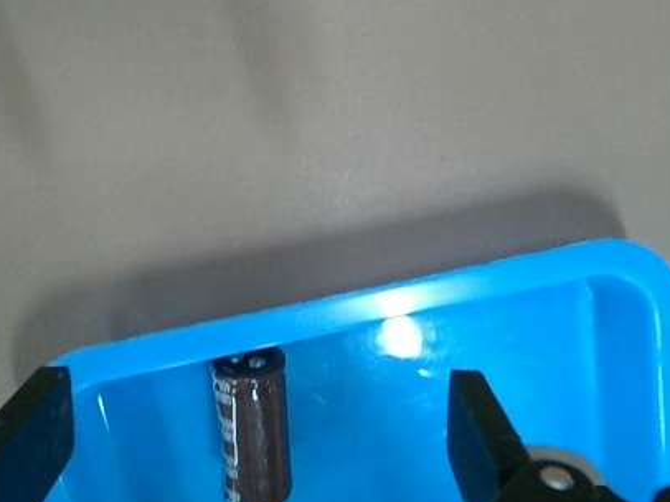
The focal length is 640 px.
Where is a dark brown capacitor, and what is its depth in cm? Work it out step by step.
Position in the image: (250, 378)
Opposite edges: (222, 433), (286, 428)
Apparent size = sqrt((286 - 222)^2 + (433 - 428)^2) = 64 px
Actual size ≈ 2.5 cm
Depth = focal length * actual size / apparent size = 640 * 2.5 / 64 = 25.0 cm
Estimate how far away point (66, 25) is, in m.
0.236
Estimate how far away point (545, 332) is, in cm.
28.2
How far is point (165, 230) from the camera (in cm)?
25.6
